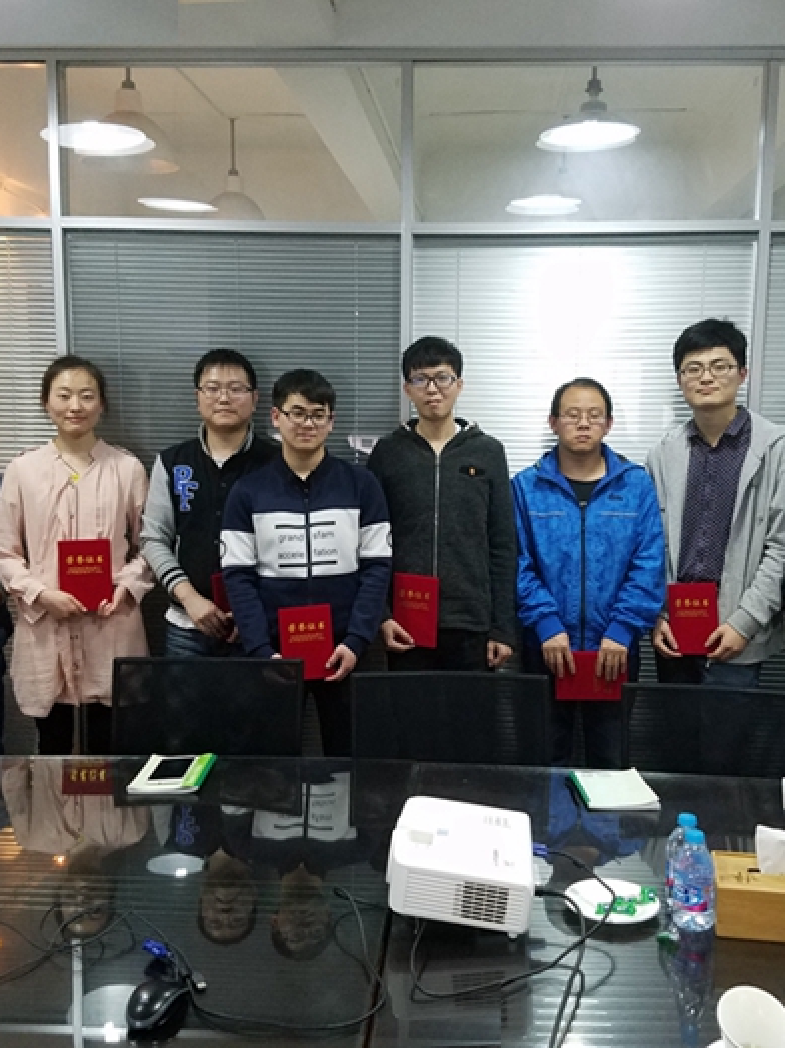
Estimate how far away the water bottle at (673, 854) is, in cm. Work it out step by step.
Opposite edges: (689, 813), (667, 908)
Actual span ≈ 16.4 cm
Span in pixels = √((689 − 667)² + (908 − 813)²) = 98 px
Focal length ≈ 1050 px
Distance from the camera = focal length × actual span / span in pixels = 1050 × 16.4 / 98 = 175.7 cm
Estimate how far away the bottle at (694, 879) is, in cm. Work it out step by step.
Opposite edges: (690, 825), (692, 933)
Actual span ≈ 17.4 cm
Span in pixels = √((692 − 690)² + (933 − 825)²) = 108 px
Distance from the camera = focal length × actual span / span in pixels = 1050 × 17.4 / 108 = 169.2 cm
